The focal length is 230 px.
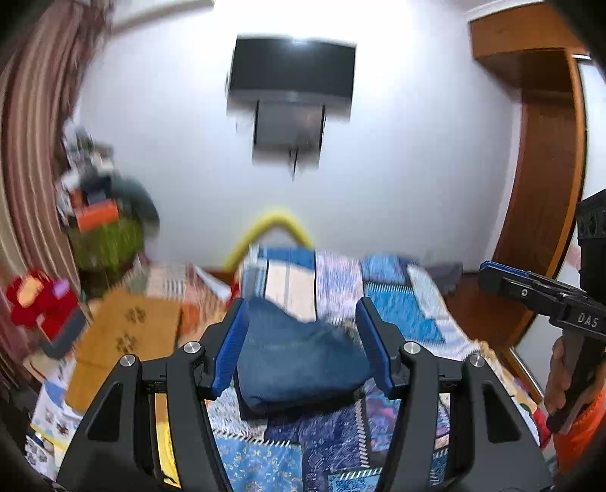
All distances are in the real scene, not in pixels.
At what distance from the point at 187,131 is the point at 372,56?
1.290m

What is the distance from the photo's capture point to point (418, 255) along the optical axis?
1795mm

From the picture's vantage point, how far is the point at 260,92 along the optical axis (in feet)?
3.624

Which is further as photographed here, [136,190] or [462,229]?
[462,229]

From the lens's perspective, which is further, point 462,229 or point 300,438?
point 462,229

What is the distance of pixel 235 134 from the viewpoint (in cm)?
125.7

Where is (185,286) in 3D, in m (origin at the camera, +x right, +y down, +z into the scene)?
(-0.506, 0.183, 0.902)

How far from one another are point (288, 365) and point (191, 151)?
4.509 feet

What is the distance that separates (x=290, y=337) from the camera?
0.454 metres

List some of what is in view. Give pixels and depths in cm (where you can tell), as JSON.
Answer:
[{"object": "red toy", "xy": [34, 303]}, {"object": "patchwork bedspread", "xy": [402, 303], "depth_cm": 76.5}, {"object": "cardboard box", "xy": [121, 341], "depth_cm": 50.3}, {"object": "TV", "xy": [292, 76], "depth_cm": 108.0}, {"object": "wooden wardrobe", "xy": [545, 151]}]

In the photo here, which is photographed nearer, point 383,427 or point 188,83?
point 383,427

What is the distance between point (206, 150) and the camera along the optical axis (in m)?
1.273

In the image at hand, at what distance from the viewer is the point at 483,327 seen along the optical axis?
4.370 feet

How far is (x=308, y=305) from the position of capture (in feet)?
2.297

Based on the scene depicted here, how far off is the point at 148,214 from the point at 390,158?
5.483 feet

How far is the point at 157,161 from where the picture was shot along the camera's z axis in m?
1.242

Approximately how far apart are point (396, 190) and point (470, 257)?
1205 millimetres

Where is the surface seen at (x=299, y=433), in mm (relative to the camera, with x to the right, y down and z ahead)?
(-7, 366, 338)
